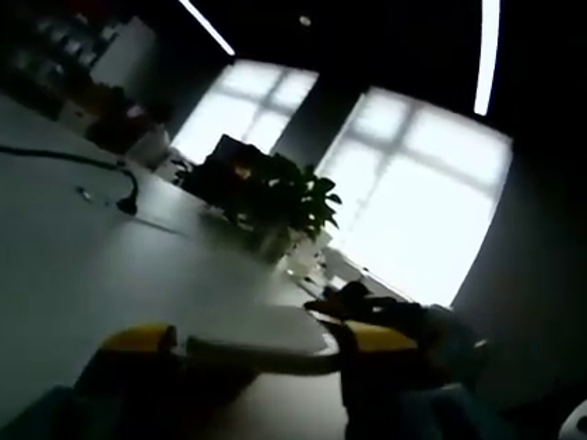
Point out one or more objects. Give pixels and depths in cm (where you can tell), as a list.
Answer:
- slat (252, 355)
- potted plant (280, 196): 106.3 cm
- cable (14, 151)

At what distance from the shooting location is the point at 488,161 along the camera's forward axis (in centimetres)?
230.1

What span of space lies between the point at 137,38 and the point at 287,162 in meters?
4.32

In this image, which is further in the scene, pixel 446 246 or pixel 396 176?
pixel 396 176

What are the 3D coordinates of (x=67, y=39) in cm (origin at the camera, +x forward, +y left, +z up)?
(263.8, 317.0, 255.3)

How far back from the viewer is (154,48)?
3.78 metres

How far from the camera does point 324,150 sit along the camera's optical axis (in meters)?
3.00

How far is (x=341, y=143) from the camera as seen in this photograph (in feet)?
9.73

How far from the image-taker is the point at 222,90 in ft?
13.08

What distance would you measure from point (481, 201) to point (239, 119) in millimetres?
3028

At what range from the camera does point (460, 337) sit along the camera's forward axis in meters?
0.24

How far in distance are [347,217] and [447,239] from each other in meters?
0.97

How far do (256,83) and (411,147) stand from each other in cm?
232.3

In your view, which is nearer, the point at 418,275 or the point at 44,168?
the point at 44,168

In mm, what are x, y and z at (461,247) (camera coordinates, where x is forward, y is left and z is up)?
(2238, -1468, -263)

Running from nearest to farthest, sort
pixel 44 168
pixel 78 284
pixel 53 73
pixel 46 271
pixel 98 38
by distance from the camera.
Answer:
1. pixel 46 271
2. pixel 78 284
3. pixel 44 168
4. pixel 53 73
5. pixel 98 38

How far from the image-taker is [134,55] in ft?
11.75

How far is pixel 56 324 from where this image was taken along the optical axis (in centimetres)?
12.7
